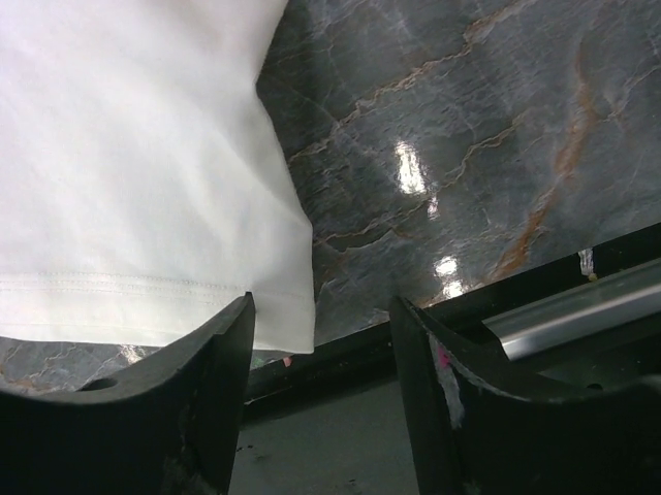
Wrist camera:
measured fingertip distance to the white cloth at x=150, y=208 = 7 centimeters.
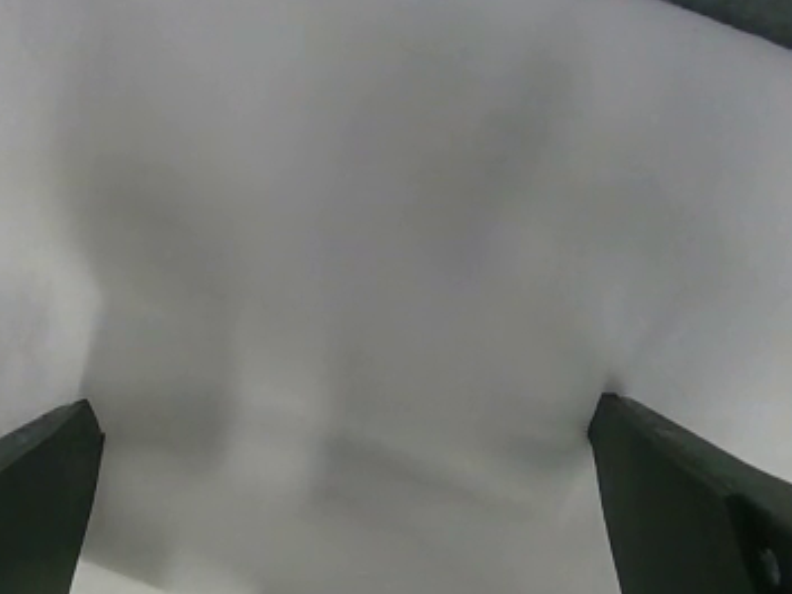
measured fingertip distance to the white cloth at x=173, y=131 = 6 centimeters.
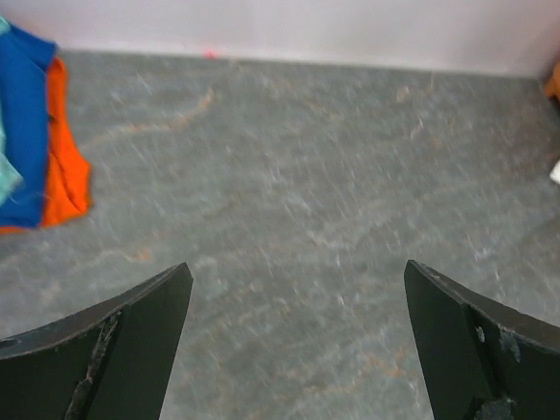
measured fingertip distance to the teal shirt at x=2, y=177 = 28 centimeters.
